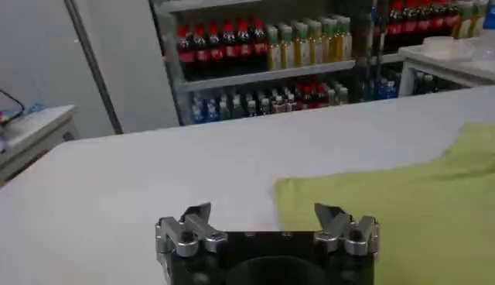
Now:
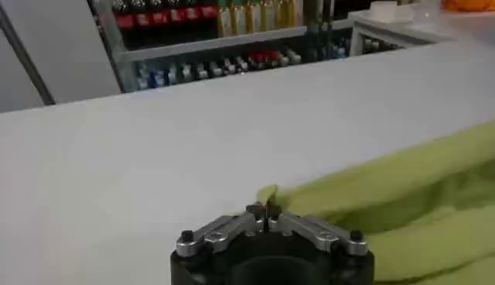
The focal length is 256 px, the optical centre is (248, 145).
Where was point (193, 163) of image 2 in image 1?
[250, 196]
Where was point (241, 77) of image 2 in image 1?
[292, 113]
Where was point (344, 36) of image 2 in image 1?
[394, 70]
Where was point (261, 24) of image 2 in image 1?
[310, 58]
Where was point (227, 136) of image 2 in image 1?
[280, 172]
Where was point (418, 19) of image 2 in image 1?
[478, 56]
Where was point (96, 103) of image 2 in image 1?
[164, 132]
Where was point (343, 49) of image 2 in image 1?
[392, 82]
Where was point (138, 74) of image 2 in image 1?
[192, 102]
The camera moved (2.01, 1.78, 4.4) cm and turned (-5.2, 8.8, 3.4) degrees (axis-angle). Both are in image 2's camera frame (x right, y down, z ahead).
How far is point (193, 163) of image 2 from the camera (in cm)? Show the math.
Match in image 1: (250, 196)
Lens distortion: small
Corrected for the turn = (250, 196) rotated by (5.2, -8.8, -3.4) degrees = (213, 174)
Disparity in x = 213 - 193 = 20 px
Pixels from centre = 213 - 248 = -35 px
Depth = (focal length * move right - pixels from centre * move ahead) / disparity = (256 * 2.01 - (-35) * 4.4) / 20 = (514.56 - (-154)) / 20 = 668.56 / 20 = 33.4 cm
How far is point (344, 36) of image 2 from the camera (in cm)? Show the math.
Match in image 1: (394, 70)
Lens distortion: small
Corrected for the turn = (394, 70) rotated by (5.2, -8.8, -3.4) degrees = (344, 43)
Disparity in y = 43 - 36 = 7 px, too small to triangulate
Depth: about 145.3 cm
